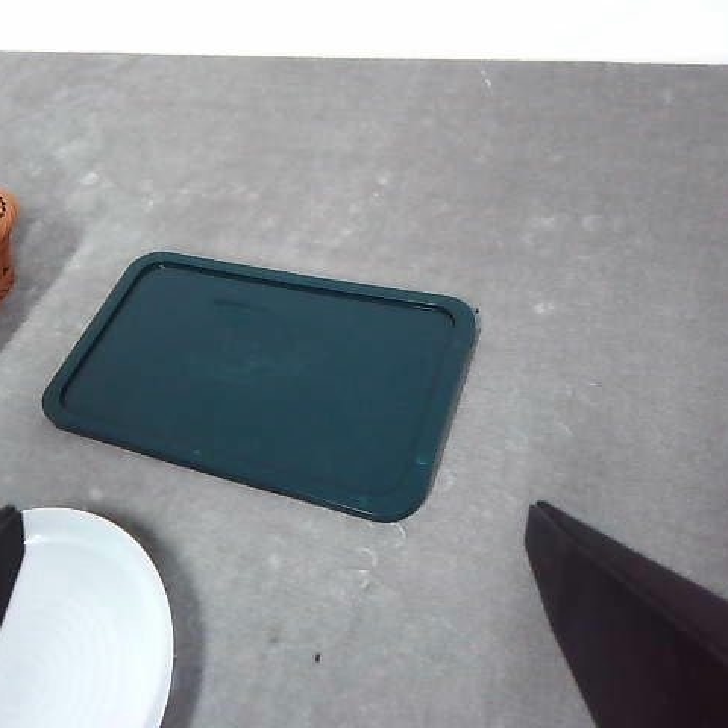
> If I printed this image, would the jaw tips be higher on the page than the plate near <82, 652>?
yes
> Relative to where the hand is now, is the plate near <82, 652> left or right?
left
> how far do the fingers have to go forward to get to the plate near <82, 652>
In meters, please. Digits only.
0.178
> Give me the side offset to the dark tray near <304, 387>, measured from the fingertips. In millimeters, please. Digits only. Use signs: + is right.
+18
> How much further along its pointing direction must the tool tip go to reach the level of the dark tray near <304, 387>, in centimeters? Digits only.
29.4
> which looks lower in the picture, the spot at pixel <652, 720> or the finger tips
the spot at pixel <652, 720>
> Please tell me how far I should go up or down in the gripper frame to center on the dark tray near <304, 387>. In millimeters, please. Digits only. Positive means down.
+100
